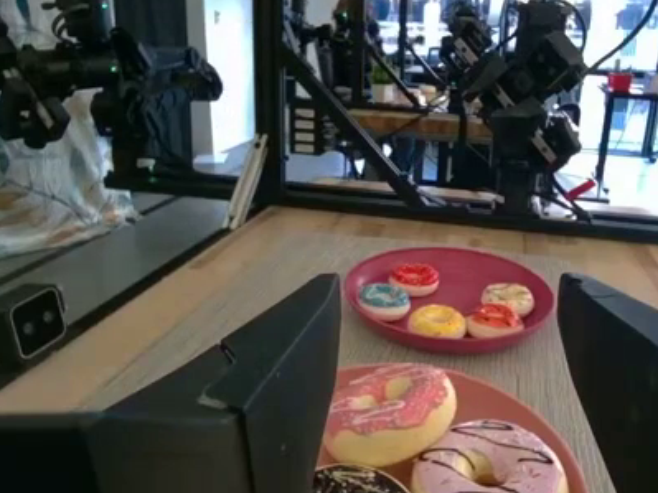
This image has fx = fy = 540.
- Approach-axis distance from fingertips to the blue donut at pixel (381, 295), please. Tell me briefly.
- Approx. 353 millimetres.
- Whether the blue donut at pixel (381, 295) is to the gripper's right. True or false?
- false
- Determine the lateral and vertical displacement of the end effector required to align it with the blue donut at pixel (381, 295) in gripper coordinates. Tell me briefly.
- Move 37 millimetres left and 196 millimetres down.
